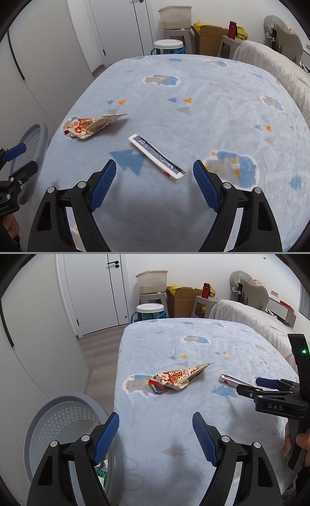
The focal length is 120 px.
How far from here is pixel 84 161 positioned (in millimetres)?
160

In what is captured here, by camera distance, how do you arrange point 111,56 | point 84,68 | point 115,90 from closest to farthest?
point 115,90 → point 84,68 → point 111,56

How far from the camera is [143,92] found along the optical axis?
0.243m

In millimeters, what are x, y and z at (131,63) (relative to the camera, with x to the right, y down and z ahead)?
(-83, -238, 373)

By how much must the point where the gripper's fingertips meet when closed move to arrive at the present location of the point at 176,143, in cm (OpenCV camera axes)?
(2.7, -1.7, 3.1)

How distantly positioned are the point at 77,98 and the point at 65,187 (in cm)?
78.8

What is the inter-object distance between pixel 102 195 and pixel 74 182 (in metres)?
0.107

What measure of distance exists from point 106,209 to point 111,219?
1.5cm

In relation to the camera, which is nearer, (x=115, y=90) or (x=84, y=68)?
(x=115, y=90)

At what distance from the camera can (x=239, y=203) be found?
5.6 centimetres

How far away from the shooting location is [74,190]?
0.061m

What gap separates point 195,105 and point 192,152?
92 millimetres

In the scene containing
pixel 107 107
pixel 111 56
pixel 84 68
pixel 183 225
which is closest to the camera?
pixel 183 225

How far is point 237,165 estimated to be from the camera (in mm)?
125

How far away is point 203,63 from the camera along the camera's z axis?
12.35 inches

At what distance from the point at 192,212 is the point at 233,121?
0.152 meters

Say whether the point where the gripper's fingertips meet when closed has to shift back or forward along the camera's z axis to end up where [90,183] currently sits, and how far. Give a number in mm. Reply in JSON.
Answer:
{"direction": "back", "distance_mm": 56}

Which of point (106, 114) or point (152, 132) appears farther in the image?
point (106, 114)

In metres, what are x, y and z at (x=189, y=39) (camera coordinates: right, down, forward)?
(0.366, -0.960, 0.958)

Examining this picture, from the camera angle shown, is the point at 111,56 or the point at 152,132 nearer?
the point at 152,132

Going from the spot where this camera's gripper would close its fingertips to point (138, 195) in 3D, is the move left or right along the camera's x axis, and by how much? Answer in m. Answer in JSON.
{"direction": "left", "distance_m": 0.021}

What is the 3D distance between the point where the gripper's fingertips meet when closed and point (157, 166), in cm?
1.7

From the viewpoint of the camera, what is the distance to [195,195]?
0.115 meters

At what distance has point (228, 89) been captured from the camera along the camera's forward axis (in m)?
0.221

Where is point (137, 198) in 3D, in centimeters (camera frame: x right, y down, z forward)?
(-2.1, 8.0, 12.2)

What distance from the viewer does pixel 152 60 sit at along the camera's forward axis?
359 mm

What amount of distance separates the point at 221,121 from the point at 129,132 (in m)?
0.149
